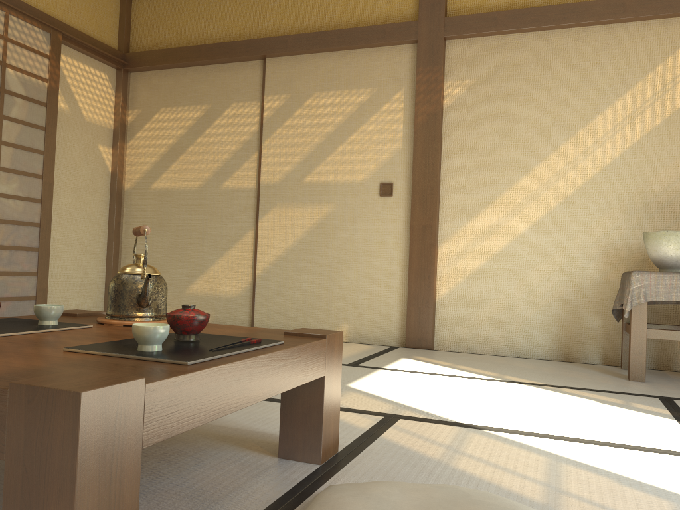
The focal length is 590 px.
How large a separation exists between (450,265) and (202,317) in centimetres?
303

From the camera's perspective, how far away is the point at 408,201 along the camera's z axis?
4.31 m

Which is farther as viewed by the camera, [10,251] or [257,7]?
[257,7]

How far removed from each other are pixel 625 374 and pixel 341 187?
7.59ft

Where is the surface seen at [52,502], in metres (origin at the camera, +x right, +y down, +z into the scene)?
(-0.39, 0.33, 0.79)

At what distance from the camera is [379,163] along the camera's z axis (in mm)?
4402

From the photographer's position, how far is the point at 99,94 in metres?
5.03

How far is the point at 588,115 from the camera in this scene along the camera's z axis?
390 cm

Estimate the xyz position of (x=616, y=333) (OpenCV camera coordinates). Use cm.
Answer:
(178, 50, 378)

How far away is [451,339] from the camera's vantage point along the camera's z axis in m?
4.15

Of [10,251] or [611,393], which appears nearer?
[611,393]

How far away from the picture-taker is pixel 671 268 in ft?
10.7

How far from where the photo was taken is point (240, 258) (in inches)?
190

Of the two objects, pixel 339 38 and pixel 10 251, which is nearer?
pixel 10 251

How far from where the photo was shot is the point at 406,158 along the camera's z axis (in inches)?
170

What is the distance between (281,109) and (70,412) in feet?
13.6

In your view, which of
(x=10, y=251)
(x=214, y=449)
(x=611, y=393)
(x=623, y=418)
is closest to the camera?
(x=214, y=449)

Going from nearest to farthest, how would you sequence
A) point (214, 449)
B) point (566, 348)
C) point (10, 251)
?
point (214, 449)
point (566, 348)
point (10, 251)

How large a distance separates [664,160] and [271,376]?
3393 mm

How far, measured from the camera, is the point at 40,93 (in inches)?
172

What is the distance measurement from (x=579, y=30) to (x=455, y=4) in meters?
0.88

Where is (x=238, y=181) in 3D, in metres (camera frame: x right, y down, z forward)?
(-0.83, -0.60, 4.85)

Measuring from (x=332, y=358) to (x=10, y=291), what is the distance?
3432 millimetres
